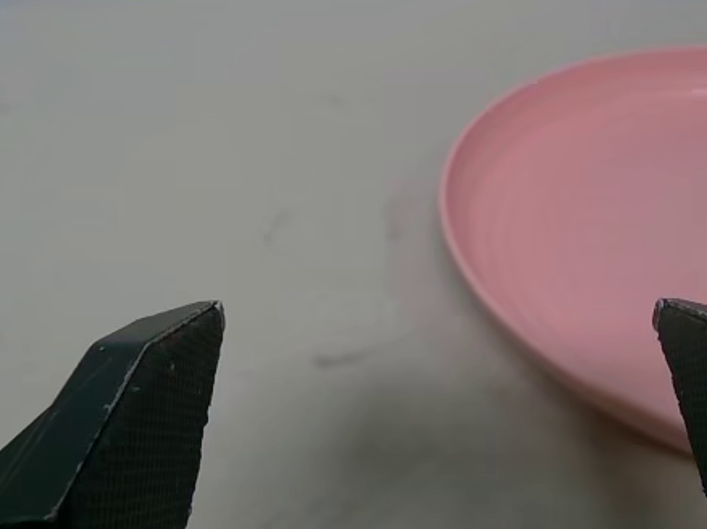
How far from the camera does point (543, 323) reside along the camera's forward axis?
164 millimetres

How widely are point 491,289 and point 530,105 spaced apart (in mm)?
99

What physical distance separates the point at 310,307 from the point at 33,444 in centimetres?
12.6

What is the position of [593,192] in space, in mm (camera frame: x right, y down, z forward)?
(80, -24, 210)

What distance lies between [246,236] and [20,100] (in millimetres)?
201

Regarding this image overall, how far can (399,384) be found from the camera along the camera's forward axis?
0.162 metres

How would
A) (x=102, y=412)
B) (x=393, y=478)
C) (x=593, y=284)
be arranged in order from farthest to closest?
(x=593, y=284), (x=393, y=478), (x=102, y=412)

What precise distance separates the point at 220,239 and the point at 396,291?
0.222 ft

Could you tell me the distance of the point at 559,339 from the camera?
0.521ft

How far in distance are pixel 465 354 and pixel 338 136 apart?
12.8 cm

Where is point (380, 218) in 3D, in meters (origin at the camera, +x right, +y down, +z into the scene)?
(0.009, -0.016, 0.218)

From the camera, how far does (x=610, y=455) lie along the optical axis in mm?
138

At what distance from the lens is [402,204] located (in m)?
0.222

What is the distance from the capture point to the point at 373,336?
0.580 ft

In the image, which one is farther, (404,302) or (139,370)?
(404,302)

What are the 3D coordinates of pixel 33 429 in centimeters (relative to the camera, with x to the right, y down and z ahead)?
(-3.3, 1.7, 6.7)

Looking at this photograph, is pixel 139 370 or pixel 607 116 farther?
pixel 607 116

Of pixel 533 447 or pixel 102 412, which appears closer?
pixel 102 412

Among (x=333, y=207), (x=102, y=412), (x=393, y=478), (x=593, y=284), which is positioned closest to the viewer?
(x=102, y=412)

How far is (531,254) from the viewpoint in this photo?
0.188 metres

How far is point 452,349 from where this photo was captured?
6.68 inches

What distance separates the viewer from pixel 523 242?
19.2 cm
